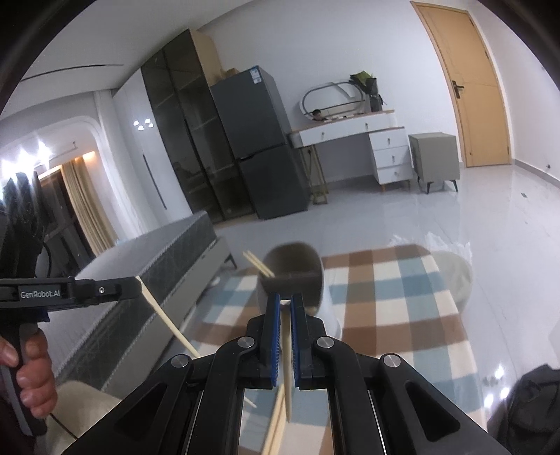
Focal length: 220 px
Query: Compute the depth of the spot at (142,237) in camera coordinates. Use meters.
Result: Roughly 1.40 m.
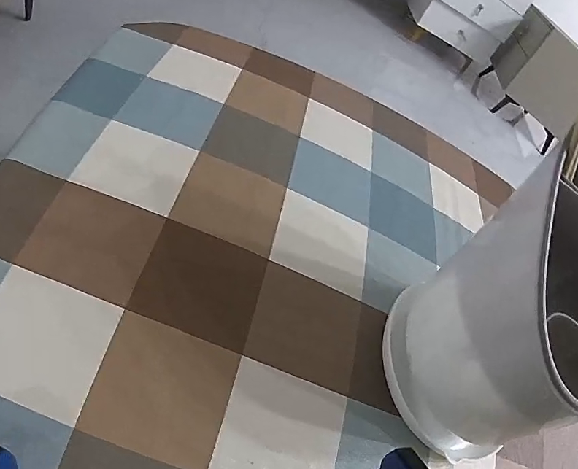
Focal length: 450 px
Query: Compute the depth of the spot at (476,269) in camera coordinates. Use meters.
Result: Roughly 0.20 m.
